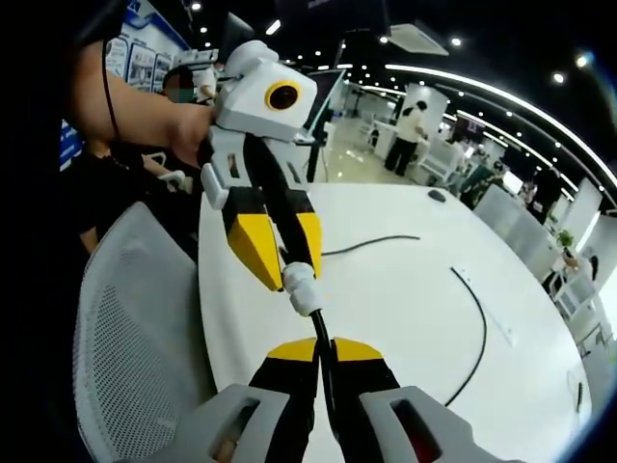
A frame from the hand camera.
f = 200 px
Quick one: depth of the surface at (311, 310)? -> That's 0.111 m.
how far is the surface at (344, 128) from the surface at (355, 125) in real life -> Straight line: 0.300 m.
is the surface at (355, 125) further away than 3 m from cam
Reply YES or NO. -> YES
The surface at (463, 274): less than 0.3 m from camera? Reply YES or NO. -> NO
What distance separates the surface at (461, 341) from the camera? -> Depth: 0.293 m.
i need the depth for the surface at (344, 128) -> 4.745 m from the camera.
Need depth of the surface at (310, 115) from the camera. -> Around 0.533 m.
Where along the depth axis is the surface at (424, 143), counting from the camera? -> Estimated at 2.921 m.
